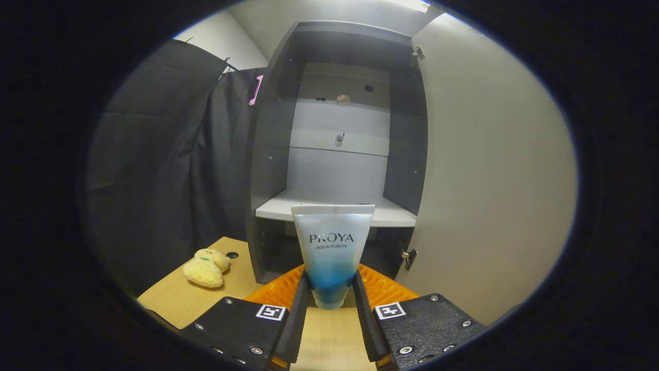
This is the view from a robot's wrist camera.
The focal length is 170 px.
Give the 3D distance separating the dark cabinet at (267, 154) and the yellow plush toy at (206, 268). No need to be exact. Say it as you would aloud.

Seventeen inches.

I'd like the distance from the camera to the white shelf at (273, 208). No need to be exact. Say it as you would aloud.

Twelve inches.

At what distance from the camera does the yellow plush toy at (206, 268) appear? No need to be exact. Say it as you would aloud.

Thirteen inches.

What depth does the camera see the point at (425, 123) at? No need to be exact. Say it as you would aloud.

Twelve inches.

